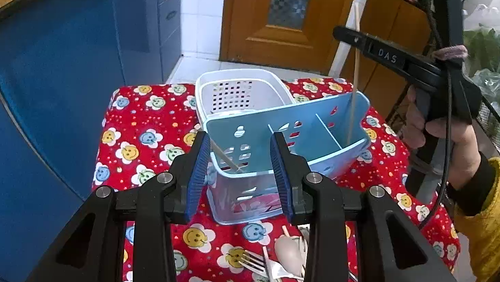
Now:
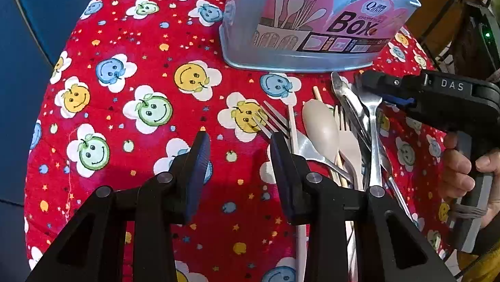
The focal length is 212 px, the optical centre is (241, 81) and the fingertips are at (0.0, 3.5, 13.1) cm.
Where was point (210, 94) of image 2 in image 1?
[210, 247]
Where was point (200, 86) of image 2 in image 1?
[201, 243]
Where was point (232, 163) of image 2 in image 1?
out of view
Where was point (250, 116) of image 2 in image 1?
[238, 258]
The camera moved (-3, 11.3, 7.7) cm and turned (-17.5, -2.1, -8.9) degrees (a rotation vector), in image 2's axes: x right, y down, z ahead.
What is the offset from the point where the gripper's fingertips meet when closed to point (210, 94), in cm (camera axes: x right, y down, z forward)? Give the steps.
Same point in image 1: (210, 247)
Lens distortion: too large to triangulate
Estimated depth ≈ 16.8 cm
Right of the camera = (x - centre x) × depth / focal length = (210 - 241) × 16.8 / 212 = -2.5 cm
Down from the camera = (y - centre y) × depth / focal length = (94 - 81) × 16.8 / 212 = 1.0 cm
From the fingertips = (right, down, depth) - fingertips = (-2.5, 1.0, 16.8) - (0.0, 3.5, 13.1) = (-2.5, -2.5, 3.7) cm
Between the fingers? no
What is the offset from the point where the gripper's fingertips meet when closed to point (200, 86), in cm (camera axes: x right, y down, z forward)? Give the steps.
Same point in image 1: (201, 243)
Lens distortion: too large to triangulate
Estimated depth ≈ 17.0 cm
Right of the camera = (x - centre x) × depth / focal length = (200 - 241) × 17.0 / 212 = -3.3 cm
Down from the camera = (y - centre y) × depth / focal length = (86 - 81) × 17.0 / 212 = 0.4 cm
From the fingertips = (right, down, depth) - fingertips = (-3.3, 0.4, 17.0) - (0.0, 3.5, 13.1) = (-3.3, -3.1, 3.9) cm
Between the fingers? no
